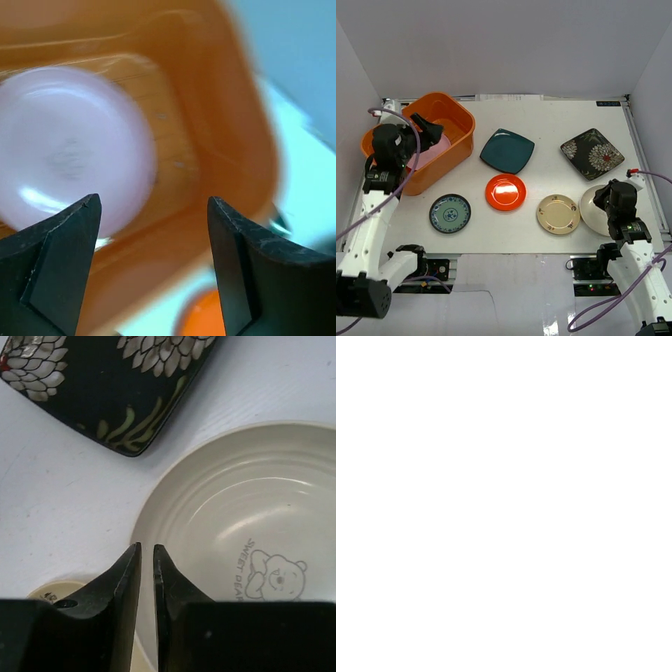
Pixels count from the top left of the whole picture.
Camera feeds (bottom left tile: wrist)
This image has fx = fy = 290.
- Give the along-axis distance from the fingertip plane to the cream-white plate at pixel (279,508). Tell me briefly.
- Estimated 5.0 centimetres.
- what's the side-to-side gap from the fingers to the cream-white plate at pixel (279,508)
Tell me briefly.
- 8.7 centimetres to the right, more or less.
